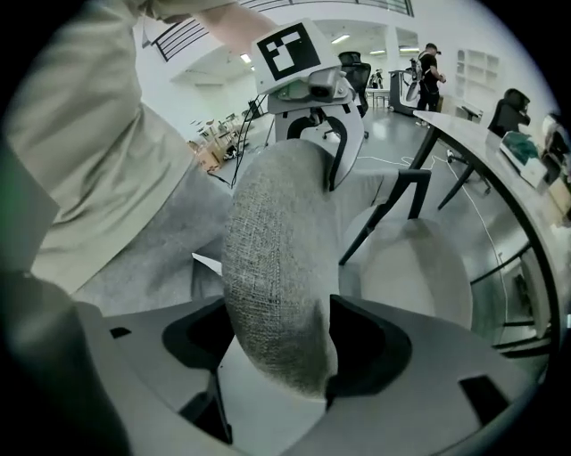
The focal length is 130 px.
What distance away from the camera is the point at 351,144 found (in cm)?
13.5

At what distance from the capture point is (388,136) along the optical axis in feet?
4.920

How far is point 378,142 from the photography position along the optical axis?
4.803ft

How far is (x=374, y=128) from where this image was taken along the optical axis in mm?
1731

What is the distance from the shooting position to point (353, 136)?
0.128 metres

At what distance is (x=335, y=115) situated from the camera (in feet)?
0.395

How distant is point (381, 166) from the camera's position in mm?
1193

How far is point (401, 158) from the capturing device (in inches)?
46.74

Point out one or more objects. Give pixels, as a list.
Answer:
- desk [486,134]

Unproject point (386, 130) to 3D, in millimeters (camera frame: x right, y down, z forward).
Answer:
(1750, -1681, 1621)
